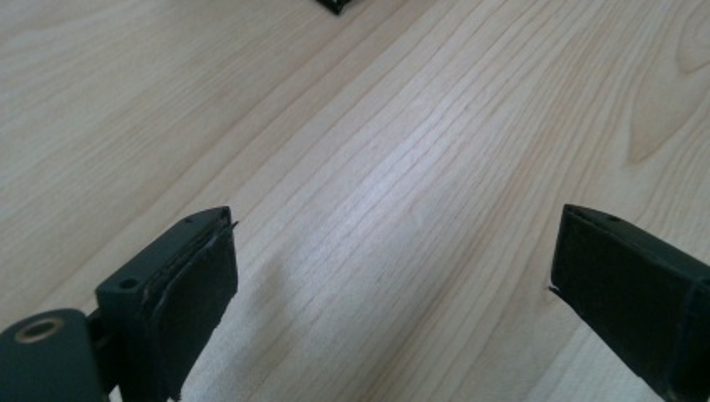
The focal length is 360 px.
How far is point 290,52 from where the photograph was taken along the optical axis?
6.26 inches

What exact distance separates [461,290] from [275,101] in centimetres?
10.4

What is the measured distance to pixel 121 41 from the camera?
15.8cm

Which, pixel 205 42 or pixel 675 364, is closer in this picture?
pixel 675 364

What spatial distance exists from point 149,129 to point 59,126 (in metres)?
0.036

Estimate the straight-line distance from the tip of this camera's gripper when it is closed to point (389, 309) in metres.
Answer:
0.032

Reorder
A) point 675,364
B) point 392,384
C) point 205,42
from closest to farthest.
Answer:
point 675,364 → point 392,384 → point 205,42

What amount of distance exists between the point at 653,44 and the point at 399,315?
0.560 ft

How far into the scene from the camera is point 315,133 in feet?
0.480

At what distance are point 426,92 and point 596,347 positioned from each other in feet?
0.372

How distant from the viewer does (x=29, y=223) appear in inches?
5.15

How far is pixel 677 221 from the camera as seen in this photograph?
0.452 feet

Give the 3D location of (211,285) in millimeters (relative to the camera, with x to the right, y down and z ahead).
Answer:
(-32, 19, 80)

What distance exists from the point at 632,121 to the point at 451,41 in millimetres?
84

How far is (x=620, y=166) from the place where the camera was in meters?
0.145

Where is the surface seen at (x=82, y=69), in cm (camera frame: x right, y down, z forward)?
(-11.6, -5.6, 15.3)

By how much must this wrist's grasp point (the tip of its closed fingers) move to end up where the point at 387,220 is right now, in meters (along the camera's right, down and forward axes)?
(0.002, 0.000, 0.022)

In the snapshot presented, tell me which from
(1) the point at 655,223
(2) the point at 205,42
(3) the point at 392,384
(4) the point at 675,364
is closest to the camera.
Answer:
(4) the point at 675,364

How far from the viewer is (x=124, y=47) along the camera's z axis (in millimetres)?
157

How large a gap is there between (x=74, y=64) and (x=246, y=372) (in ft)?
0.481

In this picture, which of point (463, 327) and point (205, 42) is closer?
point (463, 327)

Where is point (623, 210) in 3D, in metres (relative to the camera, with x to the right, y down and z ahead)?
(0.103, 0.004, 0.139)

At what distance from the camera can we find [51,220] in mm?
131

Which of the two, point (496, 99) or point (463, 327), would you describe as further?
point (496, 99)

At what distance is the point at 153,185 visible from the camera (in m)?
0.137

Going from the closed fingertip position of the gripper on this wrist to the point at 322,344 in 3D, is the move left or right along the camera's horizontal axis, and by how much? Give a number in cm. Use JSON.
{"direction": "left", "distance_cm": 2.1}

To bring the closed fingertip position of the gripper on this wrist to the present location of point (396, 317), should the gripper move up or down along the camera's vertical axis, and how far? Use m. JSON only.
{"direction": "down", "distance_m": 0.032}
